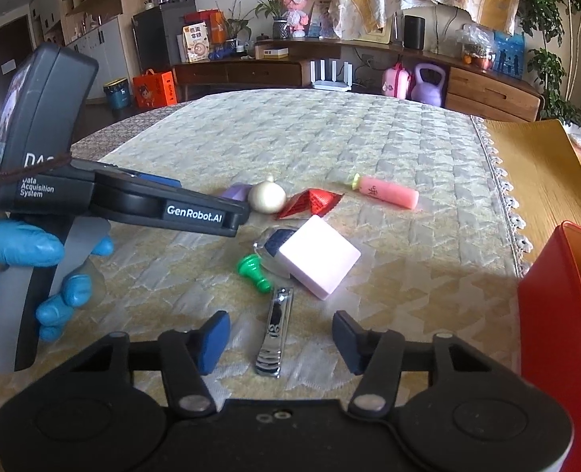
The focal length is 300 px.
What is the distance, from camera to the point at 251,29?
6.004ft

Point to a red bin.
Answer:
(556,315)

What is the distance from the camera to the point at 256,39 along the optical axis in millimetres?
1752

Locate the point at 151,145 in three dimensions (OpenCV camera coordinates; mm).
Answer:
(-200, -133, 382)

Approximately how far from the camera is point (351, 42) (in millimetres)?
1434

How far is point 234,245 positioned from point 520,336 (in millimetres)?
218

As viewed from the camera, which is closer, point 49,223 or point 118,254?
point 49,223

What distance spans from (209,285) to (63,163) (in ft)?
0.403

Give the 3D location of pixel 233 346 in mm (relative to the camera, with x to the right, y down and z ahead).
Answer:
(-32, 63, 159)

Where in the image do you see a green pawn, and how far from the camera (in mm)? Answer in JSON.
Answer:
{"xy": [253, 272], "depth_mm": 190}

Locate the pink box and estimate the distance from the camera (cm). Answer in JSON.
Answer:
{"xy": [319, 262], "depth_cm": 18.2}

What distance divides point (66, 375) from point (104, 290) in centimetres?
15.8

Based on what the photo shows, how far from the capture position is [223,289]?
7.48 inches

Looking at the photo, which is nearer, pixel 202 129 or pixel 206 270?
pixel 206 270

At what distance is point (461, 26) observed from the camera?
3.872 ft

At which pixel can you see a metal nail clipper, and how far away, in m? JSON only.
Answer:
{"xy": [275, 333], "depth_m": 0.161}

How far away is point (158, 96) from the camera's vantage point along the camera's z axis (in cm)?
207.5

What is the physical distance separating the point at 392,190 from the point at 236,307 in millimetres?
161

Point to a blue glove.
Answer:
(22, 252)

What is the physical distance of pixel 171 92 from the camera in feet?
6.768

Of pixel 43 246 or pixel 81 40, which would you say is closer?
pixel 43 246

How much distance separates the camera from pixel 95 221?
148 millimetres
